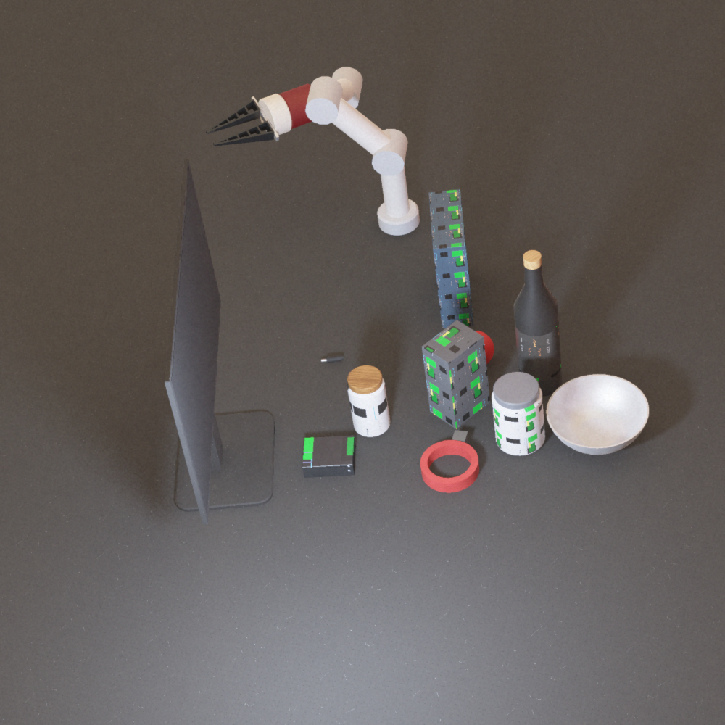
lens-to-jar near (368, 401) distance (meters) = 3.23
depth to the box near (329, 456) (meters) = 3.24
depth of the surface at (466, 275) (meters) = 3.38
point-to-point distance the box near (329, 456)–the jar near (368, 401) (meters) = 0.12
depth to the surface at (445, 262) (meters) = 3.36
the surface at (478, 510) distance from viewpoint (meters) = 3.15
